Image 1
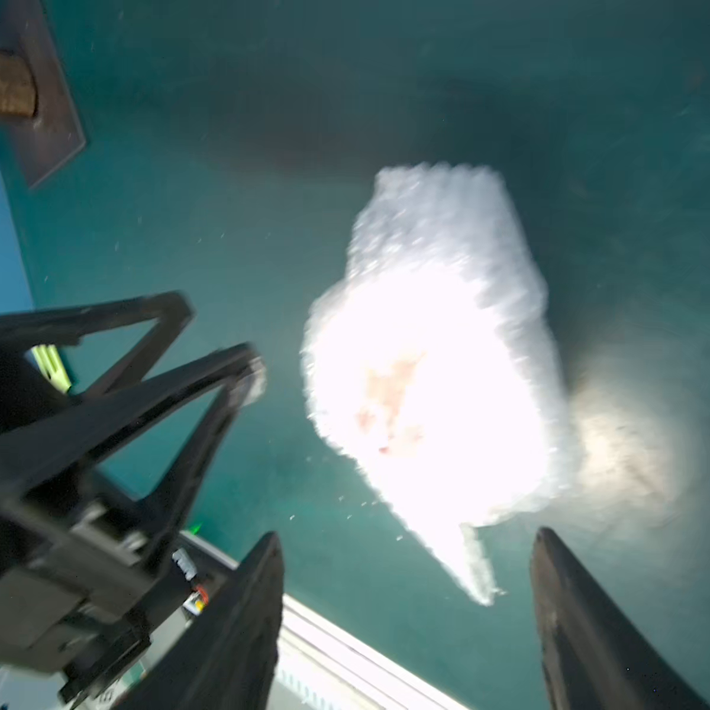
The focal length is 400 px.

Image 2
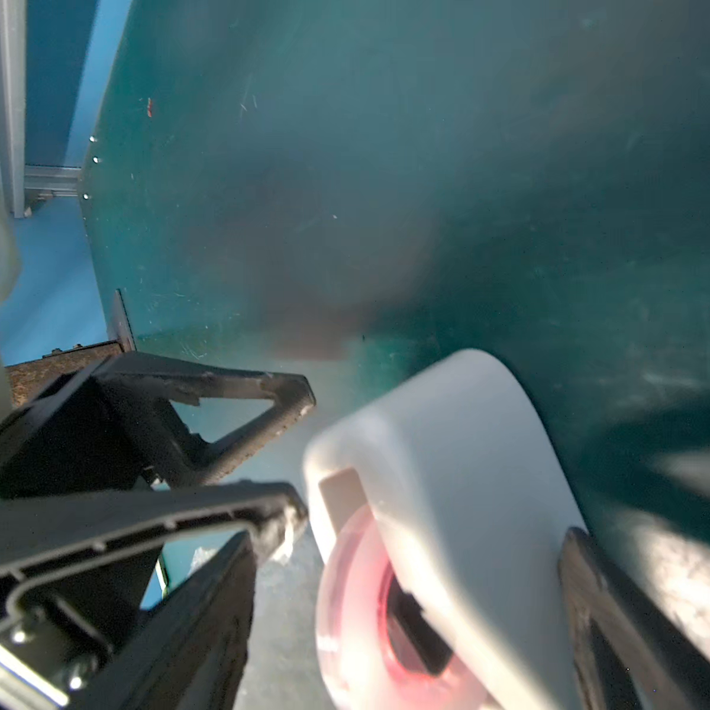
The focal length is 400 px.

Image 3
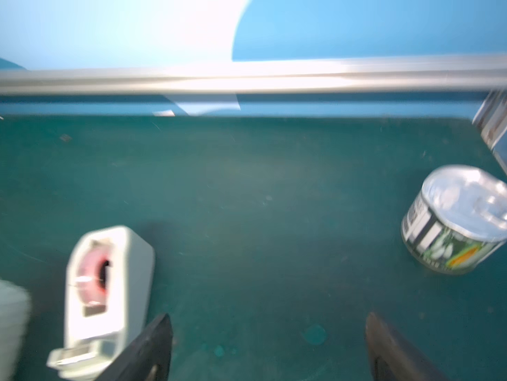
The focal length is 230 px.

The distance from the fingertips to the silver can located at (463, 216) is 8 inches.
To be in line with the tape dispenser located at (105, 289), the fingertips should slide 6 inches left.
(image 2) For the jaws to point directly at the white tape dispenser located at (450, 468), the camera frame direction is up.
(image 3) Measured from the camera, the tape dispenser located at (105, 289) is 9 inches away.
